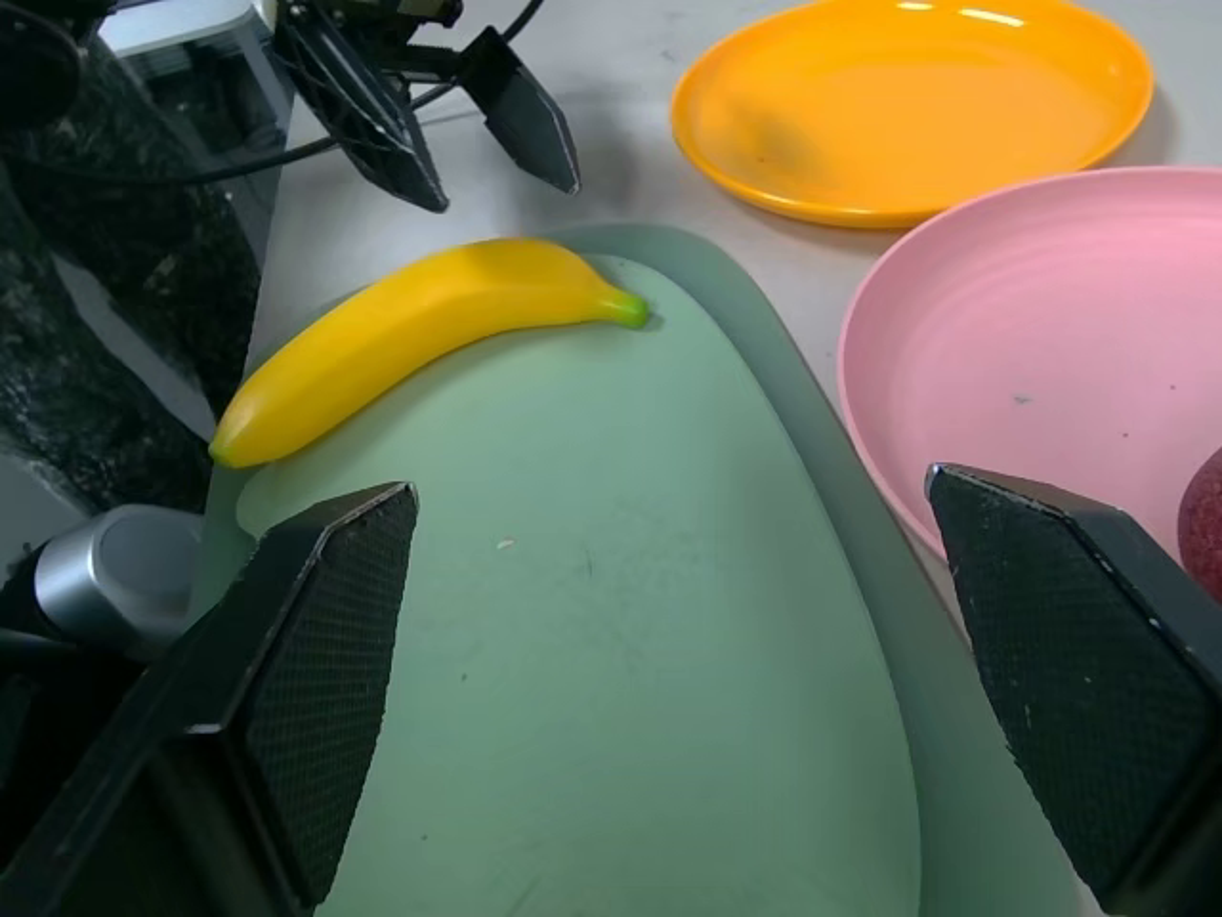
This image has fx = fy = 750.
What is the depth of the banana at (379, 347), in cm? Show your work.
Physical span ~ 13.5 cm
Opposite edges: (231, 402), (592, 270)
Span in the image = sqrt((592 - 231)**2 + (402 - 270)**2) = 384 px
Distance = focal length * physical span / span in the image = 750 * 13.5 / 384 = 26.4 cm
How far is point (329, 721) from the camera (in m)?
0.070
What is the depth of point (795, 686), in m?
0.184
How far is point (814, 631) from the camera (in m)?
0.191
